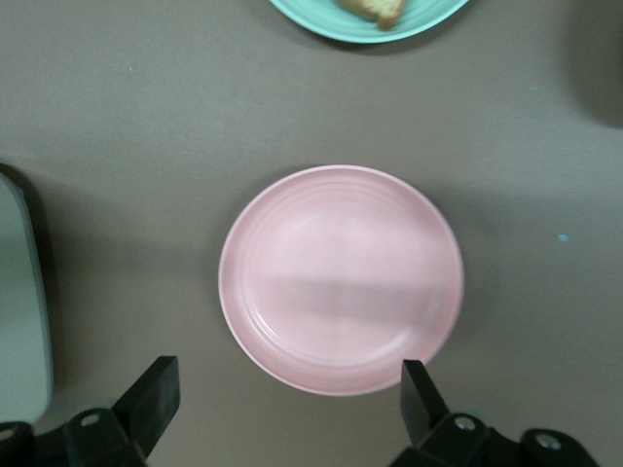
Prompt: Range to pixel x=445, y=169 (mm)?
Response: 310 millimetres or so.

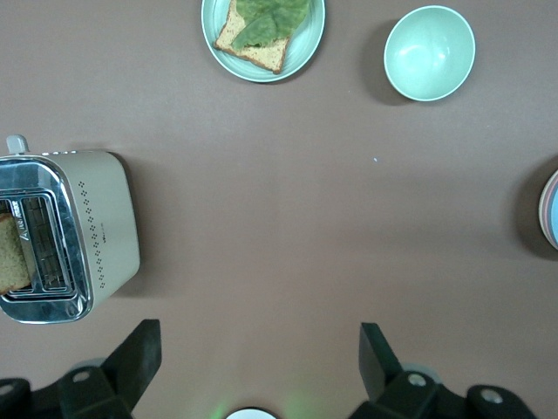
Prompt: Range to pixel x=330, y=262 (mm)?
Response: 641 millimetres or so.

